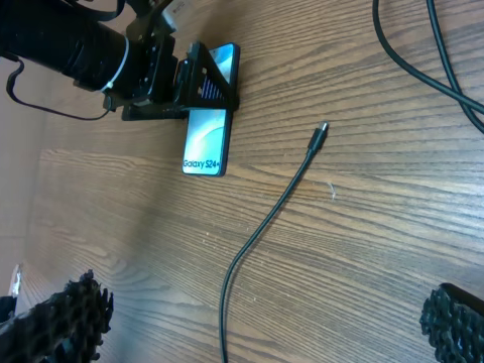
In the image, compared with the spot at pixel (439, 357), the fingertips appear higher.
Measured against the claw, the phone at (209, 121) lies left.
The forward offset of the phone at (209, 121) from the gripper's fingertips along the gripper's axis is 308 mm.
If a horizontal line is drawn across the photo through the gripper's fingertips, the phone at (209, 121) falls above it.
